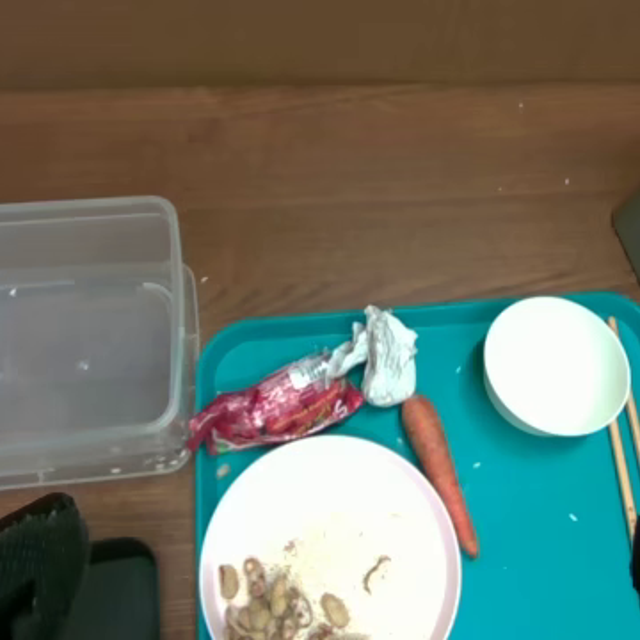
Query: hand left of the red wrapper?
Result: No
Query: jaws left of the carrot?
Result: Yes
